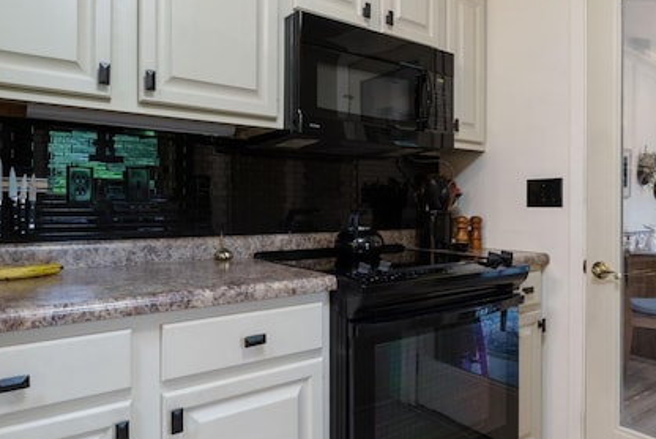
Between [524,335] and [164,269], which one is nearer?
[164,269]

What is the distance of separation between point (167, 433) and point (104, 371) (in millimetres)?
227

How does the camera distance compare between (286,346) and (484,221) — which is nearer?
(286,346)

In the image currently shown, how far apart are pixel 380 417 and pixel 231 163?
1.09m

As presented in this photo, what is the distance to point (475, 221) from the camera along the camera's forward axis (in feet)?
7.52

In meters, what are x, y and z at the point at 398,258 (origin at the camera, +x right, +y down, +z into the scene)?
(0.30, 0.16, 1.97)

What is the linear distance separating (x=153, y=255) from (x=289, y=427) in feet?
2.56

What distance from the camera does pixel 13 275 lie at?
4.42 ft

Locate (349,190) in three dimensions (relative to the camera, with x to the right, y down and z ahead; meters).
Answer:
(0.11, -0.14, 2.23)

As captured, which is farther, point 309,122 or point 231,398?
point 309,122

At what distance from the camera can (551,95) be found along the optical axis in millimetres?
1975

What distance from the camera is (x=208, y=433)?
125 cm

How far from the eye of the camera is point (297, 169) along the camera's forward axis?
81.8 inches

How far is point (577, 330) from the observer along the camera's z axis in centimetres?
192

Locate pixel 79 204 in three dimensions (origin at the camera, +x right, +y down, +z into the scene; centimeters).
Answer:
(-82, -5, 165)

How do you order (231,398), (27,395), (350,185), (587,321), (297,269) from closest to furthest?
(27,395), (231,398), (297,269), (587,321), (350,185)

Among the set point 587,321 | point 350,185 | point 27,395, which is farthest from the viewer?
point 350,185

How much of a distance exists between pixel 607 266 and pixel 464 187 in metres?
0.82

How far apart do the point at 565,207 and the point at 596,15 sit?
2.62ft

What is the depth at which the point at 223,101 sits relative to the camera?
155cm

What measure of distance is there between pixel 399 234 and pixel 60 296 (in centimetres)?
159

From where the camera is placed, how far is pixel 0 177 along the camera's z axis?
5.00ft

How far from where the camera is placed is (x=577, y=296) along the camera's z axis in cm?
191
